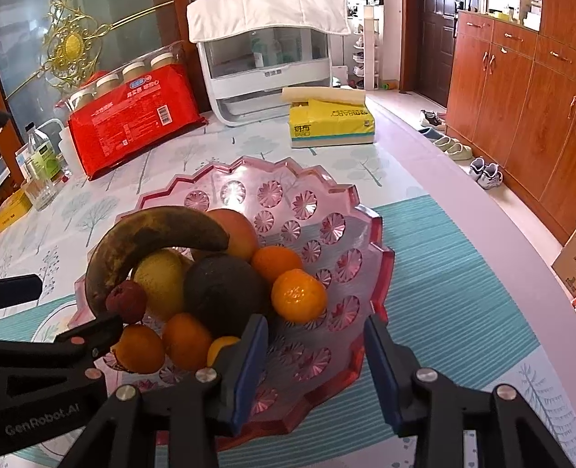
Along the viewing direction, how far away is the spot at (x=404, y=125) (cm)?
47.0 centimeters.
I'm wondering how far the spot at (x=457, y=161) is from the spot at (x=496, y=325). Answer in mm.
1876 millimeters.
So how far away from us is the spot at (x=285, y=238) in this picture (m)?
0.277 meters.
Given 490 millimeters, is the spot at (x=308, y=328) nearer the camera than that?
Yes.
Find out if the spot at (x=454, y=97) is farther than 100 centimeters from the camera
Yes.
